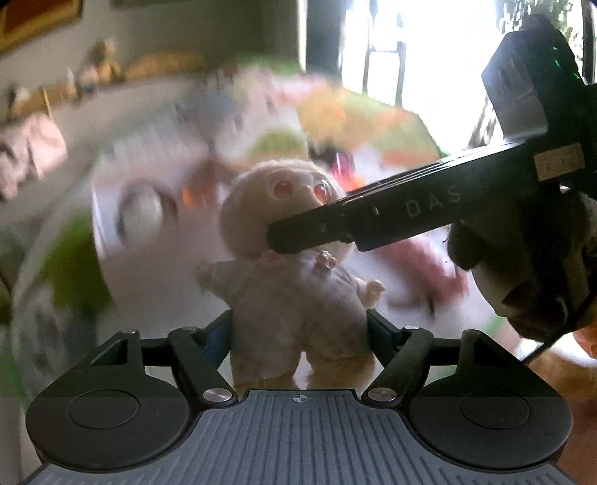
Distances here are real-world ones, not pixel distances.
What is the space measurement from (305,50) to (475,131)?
151.8 cm

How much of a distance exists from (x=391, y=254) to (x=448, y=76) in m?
2.670

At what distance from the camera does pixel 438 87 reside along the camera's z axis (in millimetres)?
2169

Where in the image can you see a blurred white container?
[146,214]

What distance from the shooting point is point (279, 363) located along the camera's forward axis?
116 mm

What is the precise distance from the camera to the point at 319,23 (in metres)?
1.005

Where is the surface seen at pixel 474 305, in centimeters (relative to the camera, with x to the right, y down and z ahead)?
(19.1, 6.2, 25.9)

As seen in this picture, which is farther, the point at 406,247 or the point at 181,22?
the point at 181,22

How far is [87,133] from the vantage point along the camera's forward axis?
95.7cm

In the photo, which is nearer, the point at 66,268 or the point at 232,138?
the point at 66,268

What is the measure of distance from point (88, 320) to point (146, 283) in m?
0.077

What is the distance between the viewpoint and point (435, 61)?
6.673ft

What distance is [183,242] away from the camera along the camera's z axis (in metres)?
0.245

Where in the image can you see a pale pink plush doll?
[299, 291]

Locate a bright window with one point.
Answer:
[429,55]

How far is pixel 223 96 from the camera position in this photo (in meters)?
0.726

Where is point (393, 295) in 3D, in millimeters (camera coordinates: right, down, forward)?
(94, 48, 270)

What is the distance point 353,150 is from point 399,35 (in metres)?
2.627

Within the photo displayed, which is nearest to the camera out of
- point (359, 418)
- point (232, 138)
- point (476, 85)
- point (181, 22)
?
point (359, 418)

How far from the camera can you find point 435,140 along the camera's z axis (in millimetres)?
645
